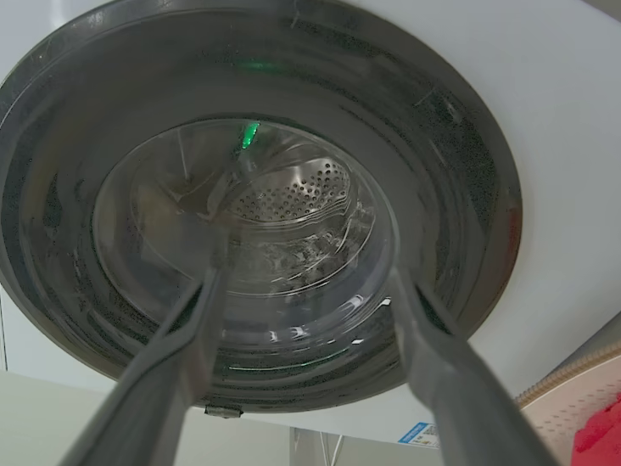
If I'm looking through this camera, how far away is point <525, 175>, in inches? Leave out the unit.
15.8
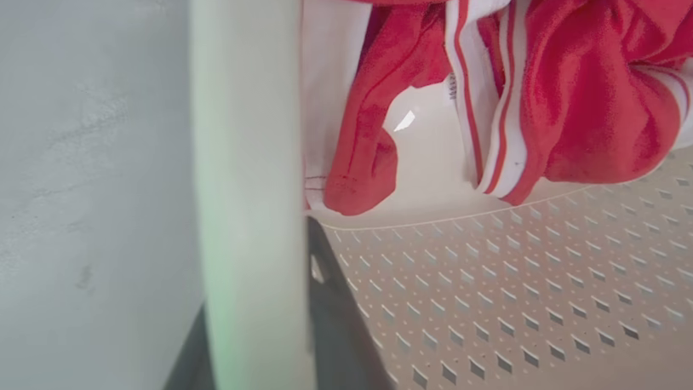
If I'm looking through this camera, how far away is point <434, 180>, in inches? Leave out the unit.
9.9
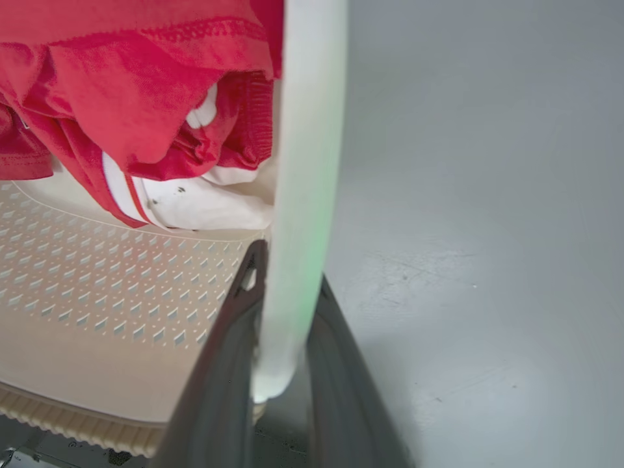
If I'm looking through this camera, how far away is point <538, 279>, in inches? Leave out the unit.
12.6
